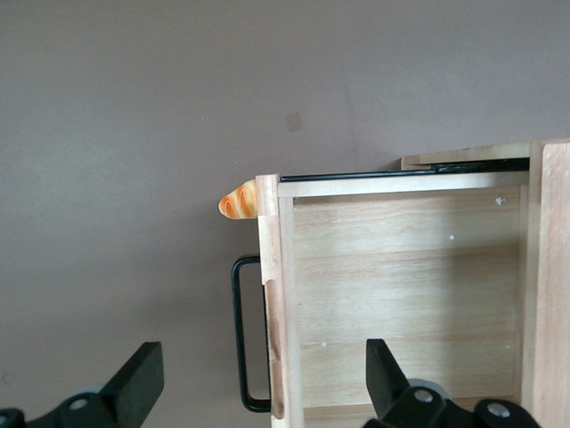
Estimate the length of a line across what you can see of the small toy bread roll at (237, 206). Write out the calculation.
Real span ≈ 4.9 cm
Endpoints: (236, 188), (238, 218)
Span in the image = sqrt((238 - 236)^2 + (218 - 188)^2) = 30 px
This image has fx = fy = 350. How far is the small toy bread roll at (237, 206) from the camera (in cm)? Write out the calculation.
Distance from the camera = focal length * real span / span in the image = 350 * 4.9 / 30 = 57.2 cm
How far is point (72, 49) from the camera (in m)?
0.554
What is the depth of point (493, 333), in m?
0.409
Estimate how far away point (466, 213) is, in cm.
38.9
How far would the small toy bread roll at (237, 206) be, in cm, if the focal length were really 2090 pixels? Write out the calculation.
Distance from the camera = focal length * real span / span in the image = 2090 * 4.9 / 30 = 341.4 cm
